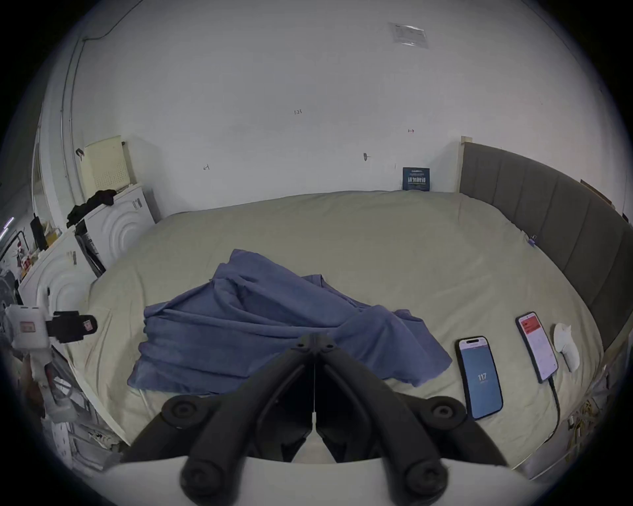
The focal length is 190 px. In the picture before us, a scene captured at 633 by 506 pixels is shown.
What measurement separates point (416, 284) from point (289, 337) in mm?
282

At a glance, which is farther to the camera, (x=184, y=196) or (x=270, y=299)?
(x=184, y=196)

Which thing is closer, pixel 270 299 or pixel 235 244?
pixel 270 299

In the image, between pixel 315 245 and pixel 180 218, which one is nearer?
pixel 315 245

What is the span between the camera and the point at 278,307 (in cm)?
33.3

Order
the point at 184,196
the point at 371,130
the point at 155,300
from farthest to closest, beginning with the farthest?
the point at 184,196 > the point at 371,130 > the point at 155,300

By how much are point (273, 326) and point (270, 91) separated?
1092 mm

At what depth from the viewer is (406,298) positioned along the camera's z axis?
13.52 inches

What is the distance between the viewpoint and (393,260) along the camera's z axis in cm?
44.3

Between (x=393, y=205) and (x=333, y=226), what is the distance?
0.30m

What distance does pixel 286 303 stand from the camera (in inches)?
13.02

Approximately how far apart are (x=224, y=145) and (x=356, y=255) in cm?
101.5

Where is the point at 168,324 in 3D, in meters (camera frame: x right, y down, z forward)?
(-0.336, 0.161, 0.320)

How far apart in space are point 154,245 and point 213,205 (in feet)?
1.73

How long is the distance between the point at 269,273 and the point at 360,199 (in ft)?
1.92

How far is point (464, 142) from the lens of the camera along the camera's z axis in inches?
28.05

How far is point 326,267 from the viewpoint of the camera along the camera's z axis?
45.2 centimetres

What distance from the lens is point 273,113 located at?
0.81 m

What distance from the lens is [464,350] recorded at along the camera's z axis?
0.731ft

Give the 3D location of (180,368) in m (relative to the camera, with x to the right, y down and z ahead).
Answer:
(-0.253, 0.213, 0.243)

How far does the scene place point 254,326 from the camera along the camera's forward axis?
0.975 ft

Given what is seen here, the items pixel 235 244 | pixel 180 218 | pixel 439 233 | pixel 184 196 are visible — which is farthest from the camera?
pixel 184 196

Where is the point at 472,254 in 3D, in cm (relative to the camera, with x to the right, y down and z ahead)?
(42.9, 0.2, 40.0)
